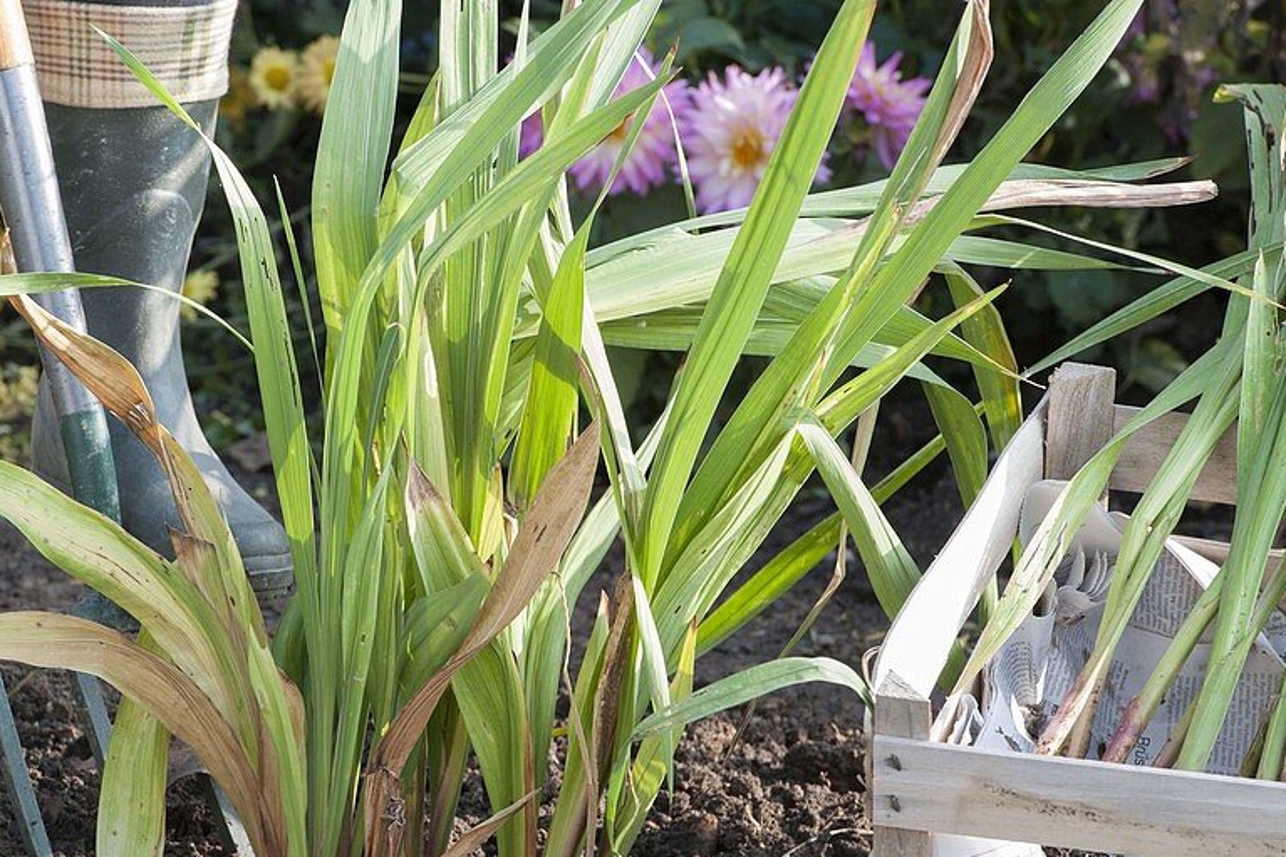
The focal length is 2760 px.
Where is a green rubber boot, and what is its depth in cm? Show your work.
Pixel: (146, 245)
Endpoints: (109, 109), (257, 589)
Size in pixels = sqrt((257 - 109)**2 + (589 - 109)**2) = 502 px
Physical size ~ 30.4 cm
Depth = focal length * physical size / size in pixels = 2760 * 30.4 / 502 = 167.1 cm
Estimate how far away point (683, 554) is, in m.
1.31
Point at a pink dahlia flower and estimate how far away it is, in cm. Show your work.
Pixel: (735, 133)
Endpoints: (705, 212), (758, 72)
Size in pixels = sqrt((758 - 705)**2 + (212 - 72)**2) = 150 px
Physical size ~ 10.6 cm
Depth = focal length * physical size / size in pixels = 2760 * 10.6 / 150 = 195.0 cm
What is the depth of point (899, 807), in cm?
126.7
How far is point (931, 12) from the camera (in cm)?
222.0
